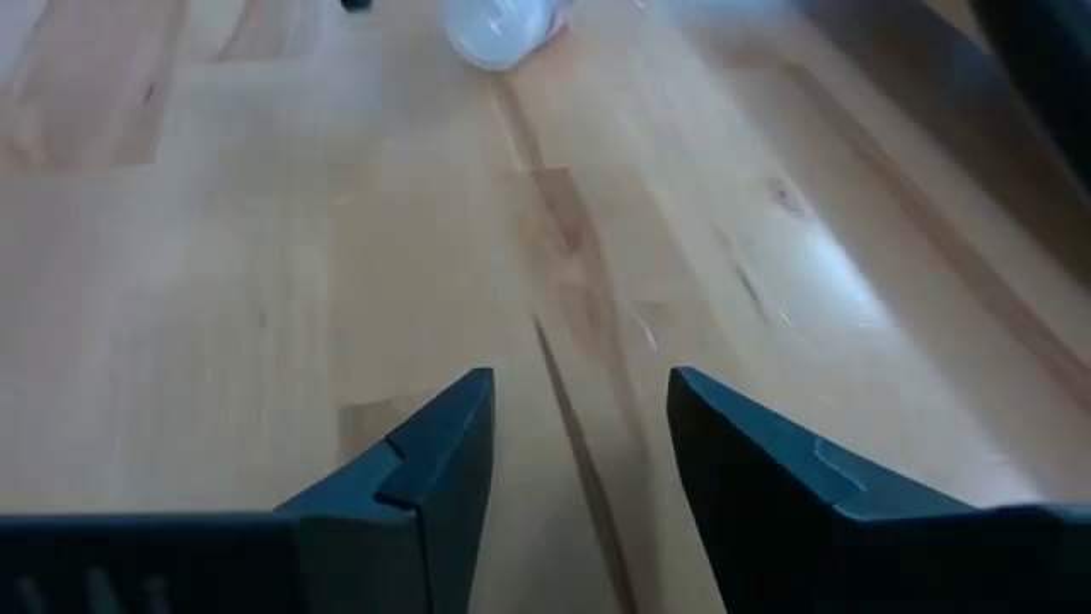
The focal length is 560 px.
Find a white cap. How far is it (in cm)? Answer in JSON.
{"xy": [498, 28], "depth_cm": 18.1}
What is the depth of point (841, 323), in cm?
13.7
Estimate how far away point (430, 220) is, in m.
0.14
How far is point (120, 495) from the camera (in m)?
0.10
